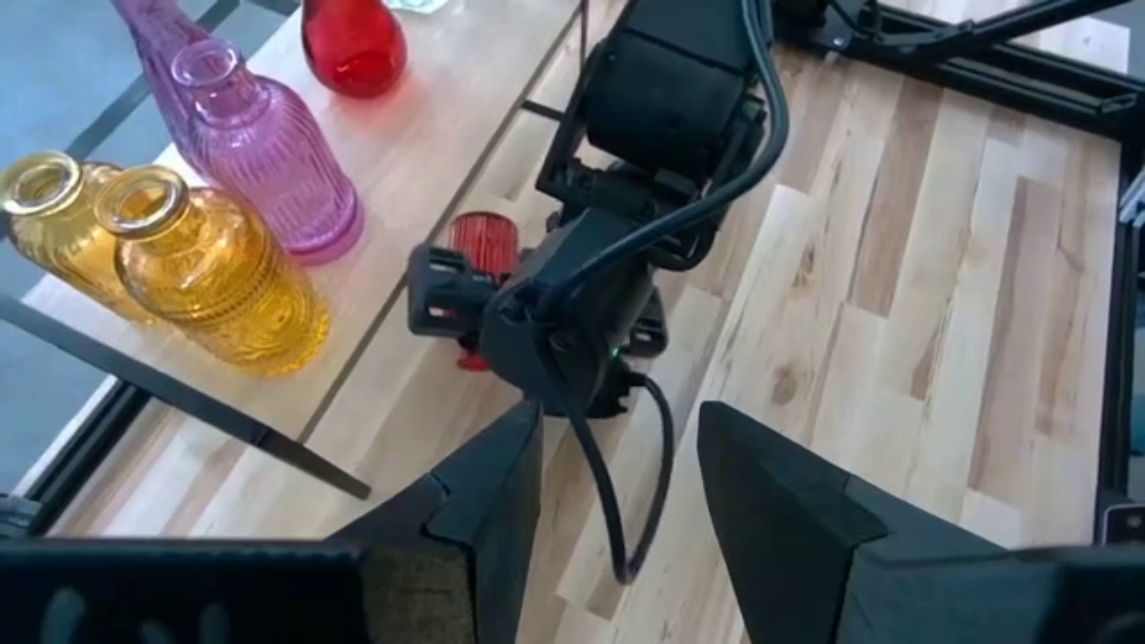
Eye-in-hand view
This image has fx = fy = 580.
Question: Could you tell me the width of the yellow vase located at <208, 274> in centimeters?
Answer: about 5.9 cm

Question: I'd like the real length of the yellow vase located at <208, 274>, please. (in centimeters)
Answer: about 12.7 cm

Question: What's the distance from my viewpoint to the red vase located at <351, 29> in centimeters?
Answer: about 37.4 cm

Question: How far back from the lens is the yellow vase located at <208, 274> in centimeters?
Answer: about 24.5 cm

